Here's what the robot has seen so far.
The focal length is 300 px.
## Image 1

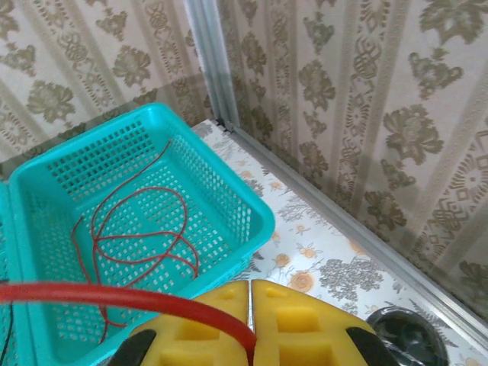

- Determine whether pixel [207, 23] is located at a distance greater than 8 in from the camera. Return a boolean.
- true
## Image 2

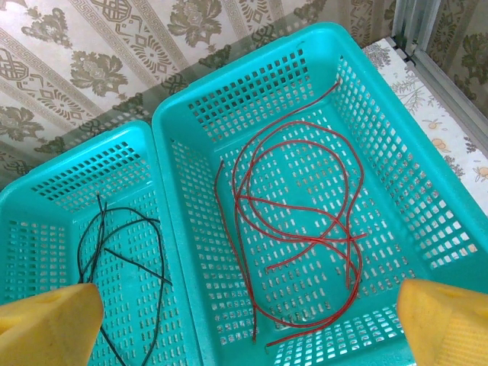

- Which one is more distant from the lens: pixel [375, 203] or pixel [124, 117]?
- pixel [124, 117]
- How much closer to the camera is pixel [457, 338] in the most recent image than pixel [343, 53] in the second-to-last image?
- 10.3 in
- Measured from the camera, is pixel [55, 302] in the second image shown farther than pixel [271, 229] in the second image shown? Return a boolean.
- false
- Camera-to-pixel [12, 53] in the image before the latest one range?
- 16.1 in
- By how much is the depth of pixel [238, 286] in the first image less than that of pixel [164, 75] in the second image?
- 12.7 in
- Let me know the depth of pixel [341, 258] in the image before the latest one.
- 15.7 in
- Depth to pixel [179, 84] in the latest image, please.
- 16.8 in
